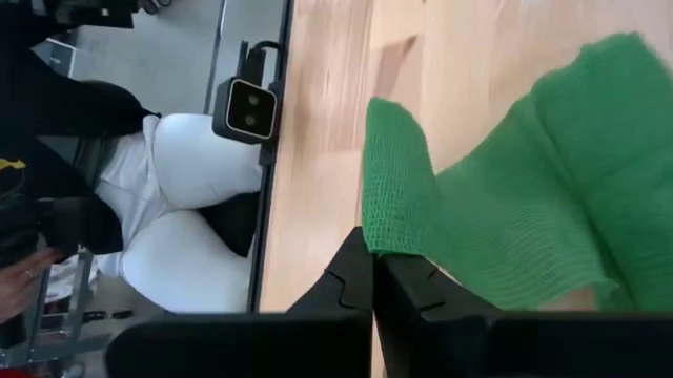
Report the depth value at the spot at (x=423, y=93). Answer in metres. 0.212 metres
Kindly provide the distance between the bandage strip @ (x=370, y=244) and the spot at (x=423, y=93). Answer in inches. 5.9 inches
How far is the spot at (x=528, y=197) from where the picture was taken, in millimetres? 151 millimetres
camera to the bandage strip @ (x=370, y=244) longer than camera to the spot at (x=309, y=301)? yep
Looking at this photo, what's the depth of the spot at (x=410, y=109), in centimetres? 21.6 centimetres
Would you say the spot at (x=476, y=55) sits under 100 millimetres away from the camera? nope
